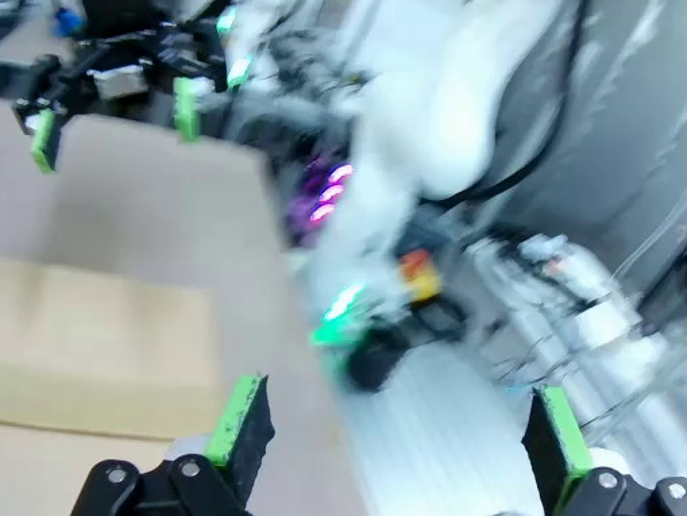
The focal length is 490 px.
The depth of the point at (123, 432) is 27 cm.
The vector from the point at (161, 272) to the point at (47, 164) has a length of 30 cm.
The point at (236, 56) lies at roughly 158 cm from the camera.
The photo places the point at (161, 272) at a depth of 56 cm.
The z-distance from the camera to the point at (307, 134) is 177 cm.
Of the point at (47, 164) and the point at (620, 419), the shallower in depth is the point at (47, 164).
Straight-line distance, the point at (123, 432) to the point at (236, 56): 156 cm.
As far as I can tell, the point at (30, 449) is 23 cm from the camera.
